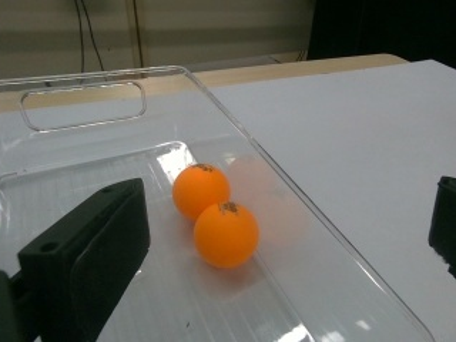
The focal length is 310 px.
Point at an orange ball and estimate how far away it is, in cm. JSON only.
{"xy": [227, 231], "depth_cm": 17.6}
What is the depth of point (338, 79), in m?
0.484
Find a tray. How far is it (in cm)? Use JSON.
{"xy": [54, 138], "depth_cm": 27.4}
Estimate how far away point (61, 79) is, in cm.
21.9
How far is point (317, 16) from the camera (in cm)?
135.5
